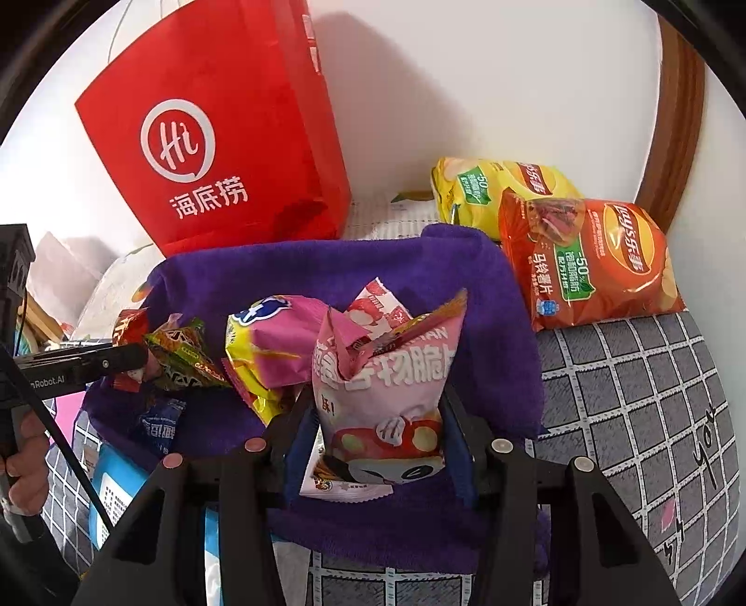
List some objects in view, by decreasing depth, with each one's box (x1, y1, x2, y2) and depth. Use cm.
1. yellow chip bag: [431, 158, 582, 241]; 22.9 cm
2. orange chip bag: [498, 190, 684, 331]; 17.0 cm
3. green snack packet: [144, 318, 230, 391]; 16.4 cm
4. blue white package: [138, 397, 186, 455]; 16.0 cm
5. purple towel: [84, 225, 544, 573]; 14.9 cm
6. pink yellow candy bag: [226, 295, 368, 424]; 13.2 cm

